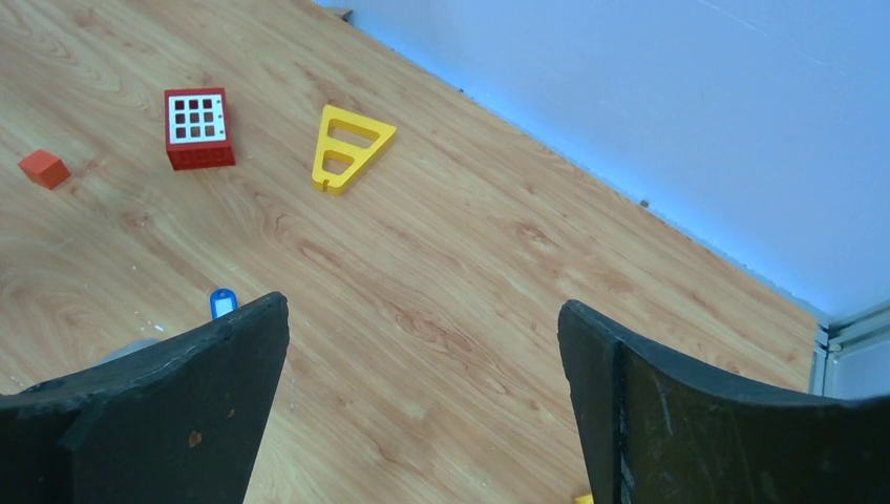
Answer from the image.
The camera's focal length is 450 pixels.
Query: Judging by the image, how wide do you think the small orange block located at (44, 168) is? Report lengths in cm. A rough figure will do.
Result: About 3 centimetres across.
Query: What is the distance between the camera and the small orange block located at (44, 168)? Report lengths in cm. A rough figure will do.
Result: The small orange block located at (44, 168) sits about 43 centimetres away.
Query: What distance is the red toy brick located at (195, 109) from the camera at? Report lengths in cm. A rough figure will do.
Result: Roughly 50 centimetres.
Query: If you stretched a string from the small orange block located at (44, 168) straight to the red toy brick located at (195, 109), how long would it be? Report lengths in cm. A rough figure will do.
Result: That's roughly 15 centimetres.
